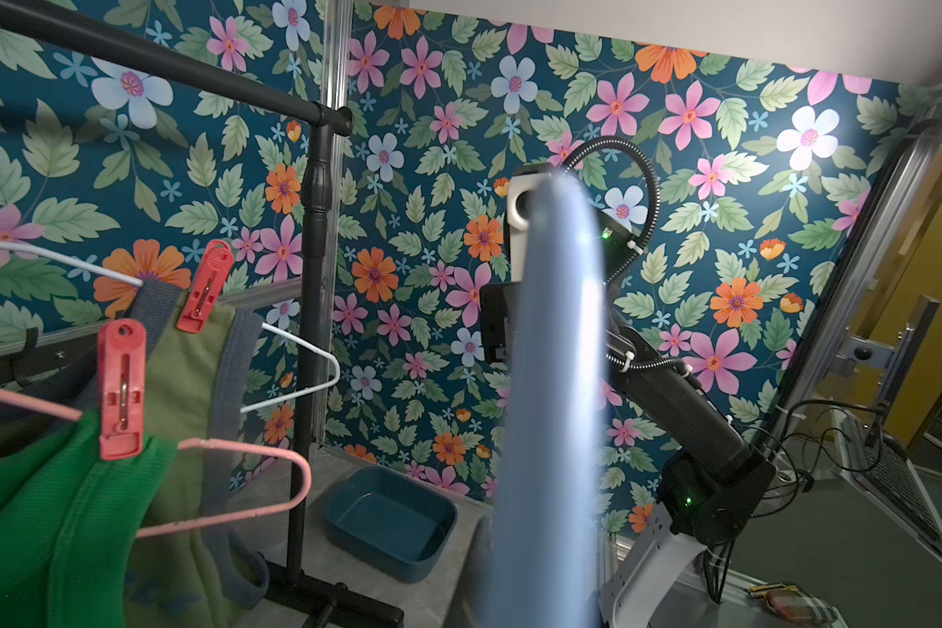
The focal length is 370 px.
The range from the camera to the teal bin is 792 mm.
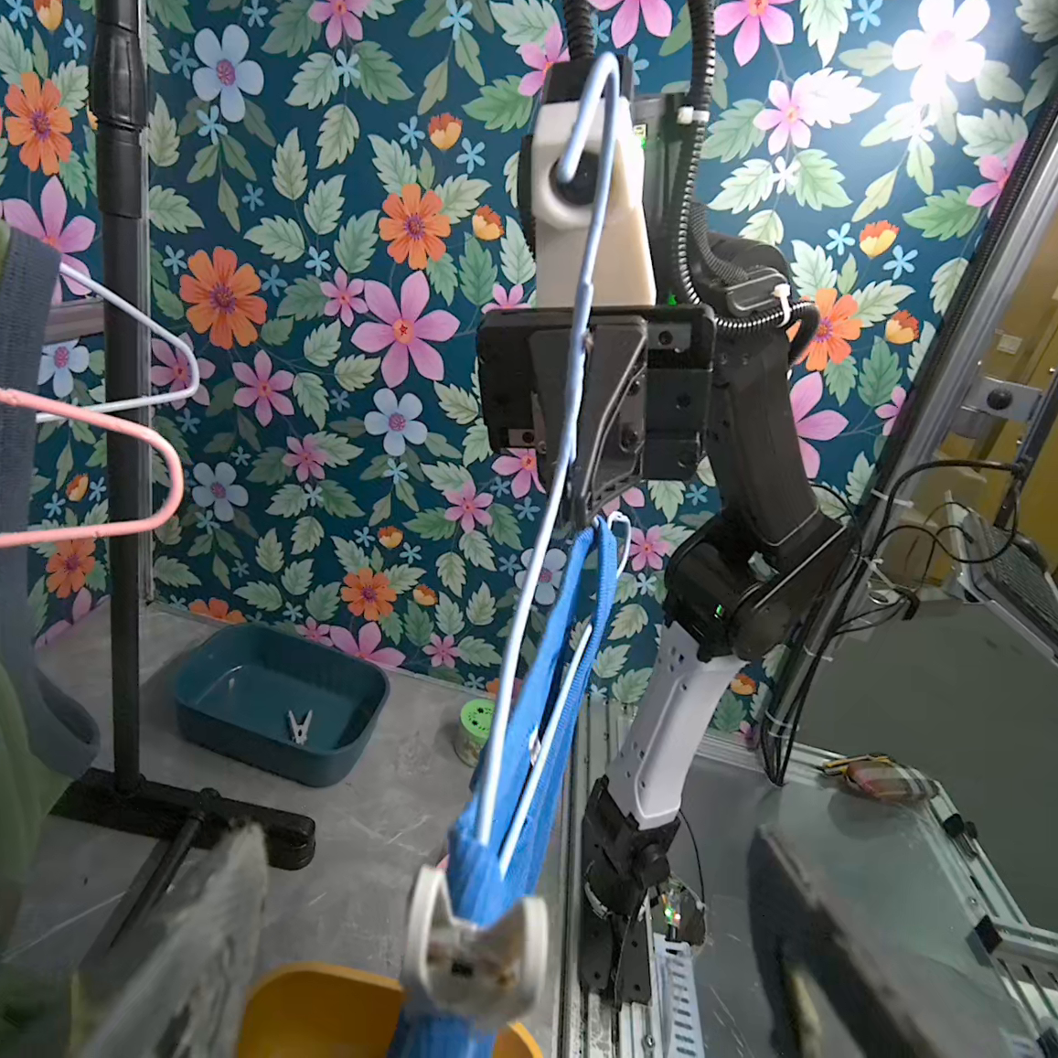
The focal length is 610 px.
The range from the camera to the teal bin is 849 mm.
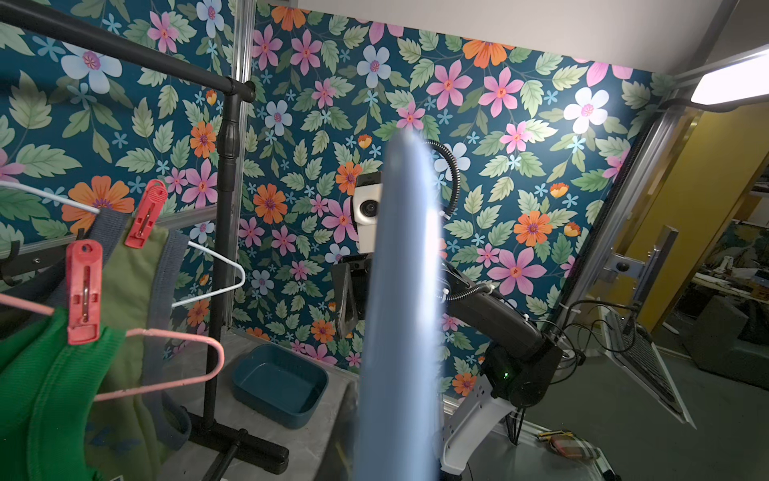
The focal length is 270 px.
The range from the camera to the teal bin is 796 mm.
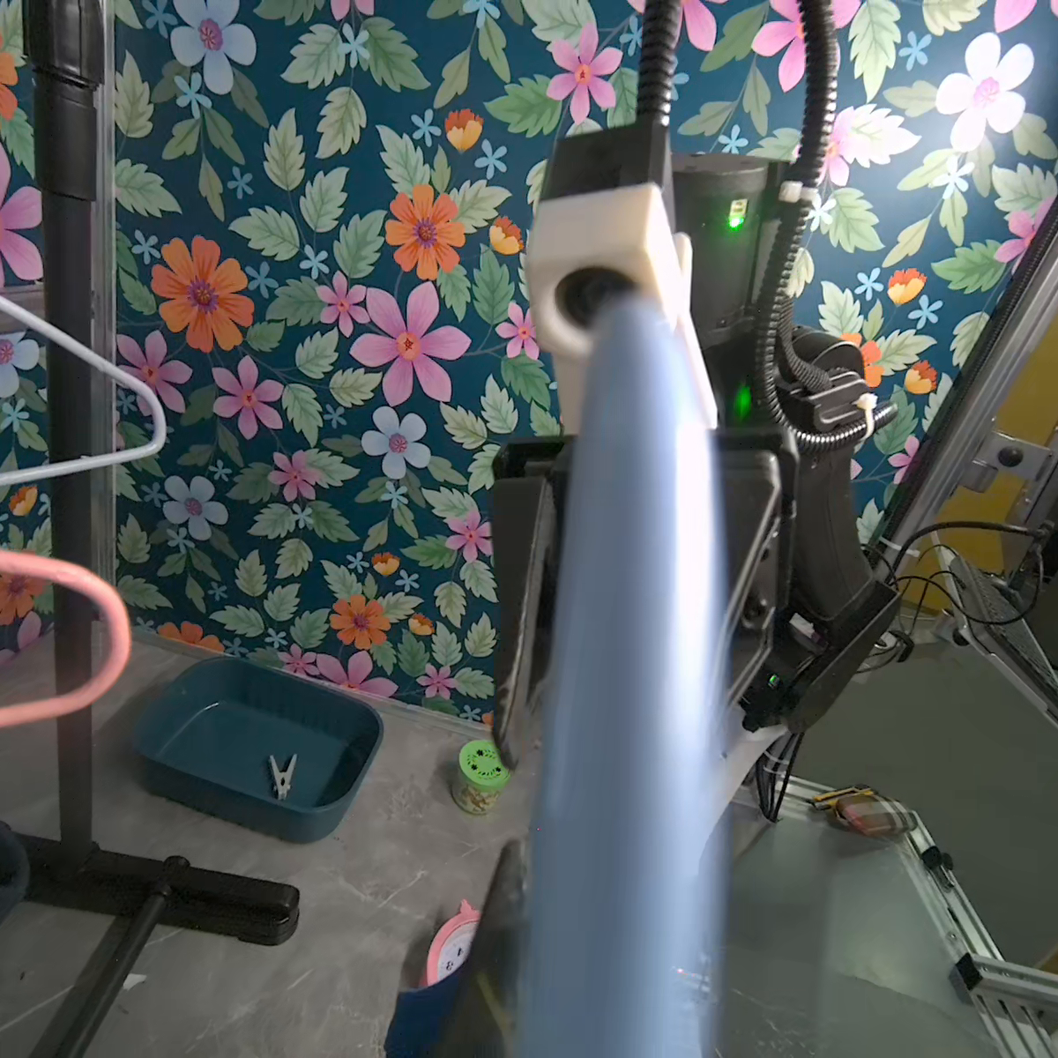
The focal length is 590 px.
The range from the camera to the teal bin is 753 mm.
